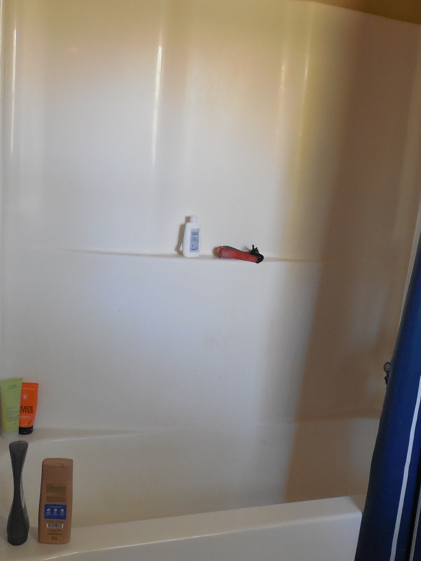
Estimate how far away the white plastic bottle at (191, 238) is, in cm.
213.2
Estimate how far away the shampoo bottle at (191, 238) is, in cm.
213.2
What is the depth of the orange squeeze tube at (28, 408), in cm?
209.3
